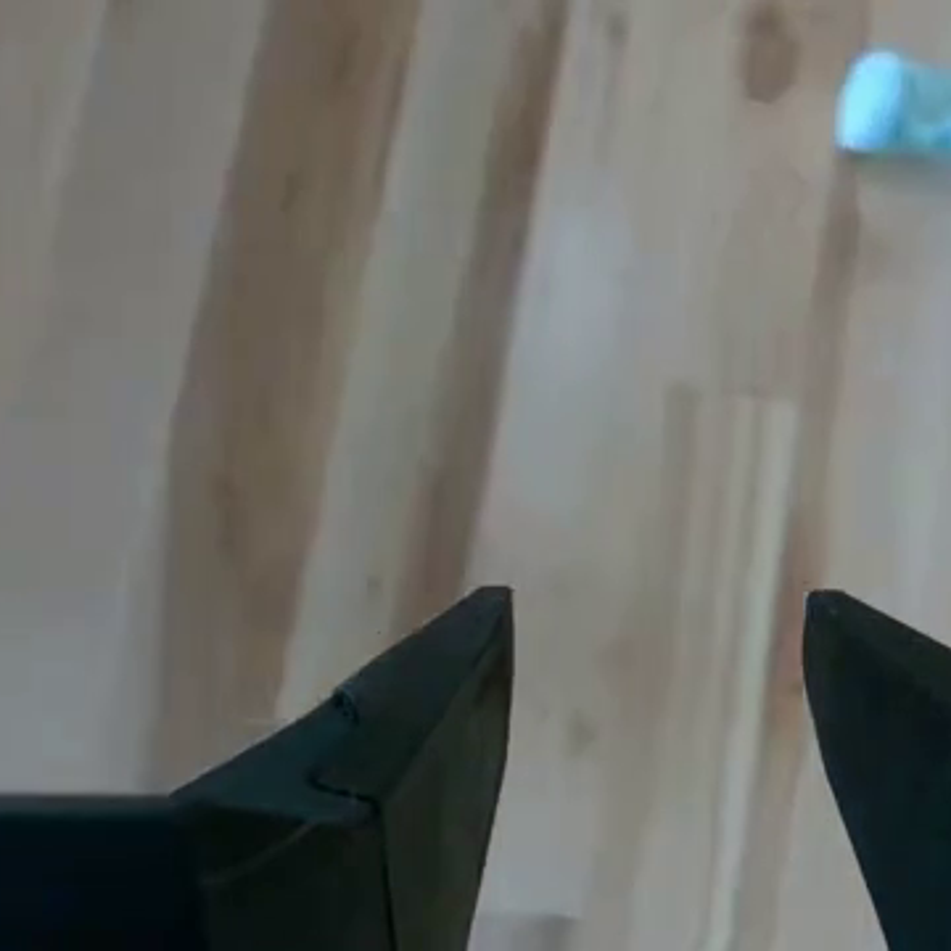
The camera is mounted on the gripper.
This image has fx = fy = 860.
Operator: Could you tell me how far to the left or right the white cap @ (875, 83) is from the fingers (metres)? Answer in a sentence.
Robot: The lateral move that lines the hand up with the white cap @ (875, 83) is 0.070 metres right.
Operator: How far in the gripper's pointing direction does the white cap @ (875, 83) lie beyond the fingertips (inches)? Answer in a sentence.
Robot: Counting only the direction the gripper points, the white cap @ (875, 83) is ahead of the jaw tips by 6.9 inches.
